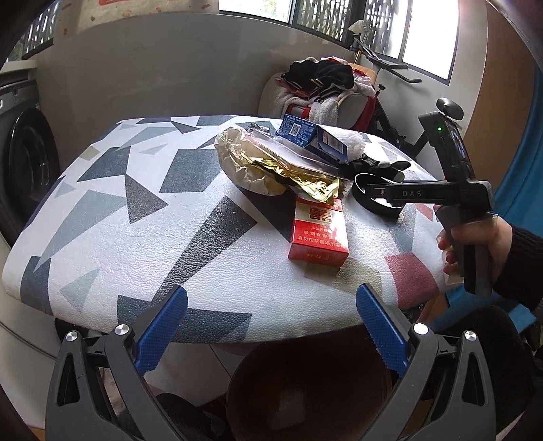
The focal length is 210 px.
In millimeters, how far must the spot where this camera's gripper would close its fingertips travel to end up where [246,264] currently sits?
63

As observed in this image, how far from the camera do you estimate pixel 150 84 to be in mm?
767

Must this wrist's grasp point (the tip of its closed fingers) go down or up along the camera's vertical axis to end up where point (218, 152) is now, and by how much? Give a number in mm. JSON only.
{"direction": "up", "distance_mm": 114}

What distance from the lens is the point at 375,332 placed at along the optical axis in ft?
0.279

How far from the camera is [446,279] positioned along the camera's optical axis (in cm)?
20.3

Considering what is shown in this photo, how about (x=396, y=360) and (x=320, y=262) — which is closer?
(x=396, y=360)

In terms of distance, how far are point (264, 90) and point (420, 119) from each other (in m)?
1.246

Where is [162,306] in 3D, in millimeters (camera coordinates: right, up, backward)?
(-52, -39, -87)

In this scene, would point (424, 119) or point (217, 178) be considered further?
point (217, 178)

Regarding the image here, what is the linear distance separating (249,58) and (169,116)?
0.588 meters

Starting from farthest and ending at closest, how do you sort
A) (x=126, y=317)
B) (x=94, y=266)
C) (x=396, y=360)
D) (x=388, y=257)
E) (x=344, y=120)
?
(x=344, y=120), (x=388, y=257), (x=94, y=266), (x=126, y=317), (x=396, y=360)

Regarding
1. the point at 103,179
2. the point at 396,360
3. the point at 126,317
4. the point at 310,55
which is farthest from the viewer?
the point at 310,55

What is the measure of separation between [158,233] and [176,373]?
527 mm

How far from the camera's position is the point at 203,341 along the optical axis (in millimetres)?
141

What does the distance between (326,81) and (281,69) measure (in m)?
0.418

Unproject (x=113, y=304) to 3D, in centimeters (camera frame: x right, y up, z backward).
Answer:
(-13.7, -6.9, -13.5)

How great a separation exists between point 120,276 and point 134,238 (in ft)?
0.158

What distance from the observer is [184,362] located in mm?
491

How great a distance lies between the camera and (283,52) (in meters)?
1.024

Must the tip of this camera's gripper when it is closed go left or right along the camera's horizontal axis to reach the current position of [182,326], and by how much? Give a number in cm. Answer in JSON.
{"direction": "left", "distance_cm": 6.9}

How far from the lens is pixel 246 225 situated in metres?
0.228

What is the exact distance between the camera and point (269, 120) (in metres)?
0.551

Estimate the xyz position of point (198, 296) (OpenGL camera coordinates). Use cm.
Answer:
(-5.9, -5.9, -15.9)

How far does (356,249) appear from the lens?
22.2 centimetres

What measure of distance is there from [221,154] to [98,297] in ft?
0.632

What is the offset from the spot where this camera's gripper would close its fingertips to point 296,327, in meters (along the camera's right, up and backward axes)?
(0.022, -0.050, -0.027)

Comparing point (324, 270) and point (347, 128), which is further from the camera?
point (347, 128)
